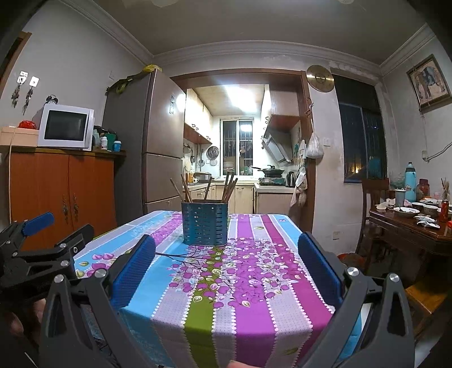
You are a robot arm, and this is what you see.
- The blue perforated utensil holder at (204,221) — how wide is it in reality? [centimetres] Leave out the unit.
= 14
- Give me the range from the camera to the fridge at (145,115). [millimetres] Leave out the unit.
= 1103
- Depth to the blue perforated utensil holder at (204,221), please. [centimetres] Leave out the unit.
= 53
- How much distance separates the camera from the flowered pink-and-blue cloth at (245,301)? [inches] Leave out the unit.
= 11
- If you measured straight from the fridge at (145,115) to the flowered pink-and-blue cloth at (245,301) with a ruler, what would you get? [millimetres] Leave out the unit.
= 1282
